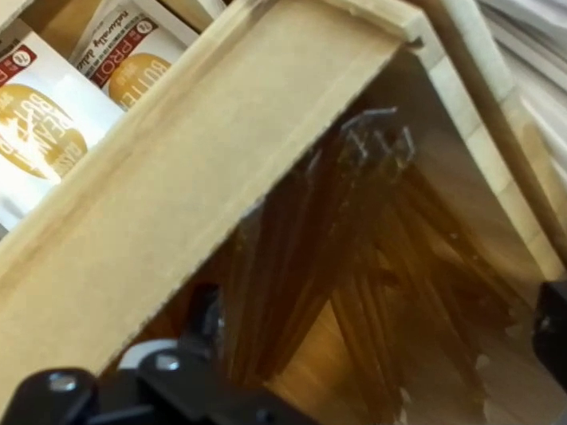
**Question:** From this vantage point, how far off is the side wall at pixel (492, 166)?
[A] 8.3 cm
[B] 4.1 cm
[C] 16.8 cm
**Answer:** [C]

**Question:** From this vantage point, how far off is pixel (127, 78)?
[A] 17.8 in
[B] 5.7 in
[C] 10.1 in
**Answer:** [C]

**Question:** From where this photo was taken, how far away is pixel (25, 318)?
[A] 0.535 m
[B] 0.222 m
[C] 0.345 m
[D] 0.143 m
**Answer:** [D]

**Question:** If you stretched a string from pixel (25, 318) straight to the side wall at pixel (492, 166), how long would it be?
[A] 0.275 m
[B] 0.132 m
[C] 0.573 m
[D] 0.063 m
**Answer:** [B]

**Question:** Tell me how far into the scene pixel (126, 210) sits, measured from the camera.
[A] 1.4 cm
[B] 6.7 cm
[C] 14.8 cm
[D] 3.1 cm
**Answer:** [C]

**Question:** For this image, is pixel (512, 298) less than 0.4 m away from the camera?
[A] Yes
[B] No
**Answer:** [A]

